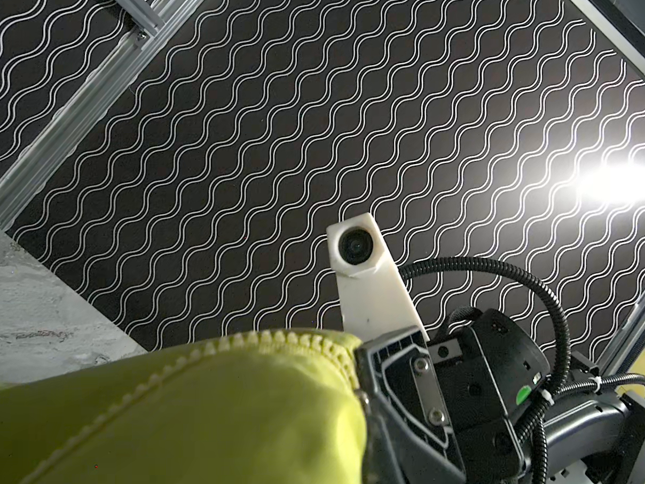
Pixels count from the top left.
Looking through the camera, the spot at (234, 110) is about 60 centimetres away.
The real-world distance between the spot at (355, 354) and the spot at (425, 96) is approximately 56 centimetres.
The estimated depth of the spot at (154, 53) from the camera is 59 centimetres.
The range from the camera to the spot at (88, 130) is 61 centimetres.
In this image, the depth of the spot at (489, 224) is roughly 59 centimetres.
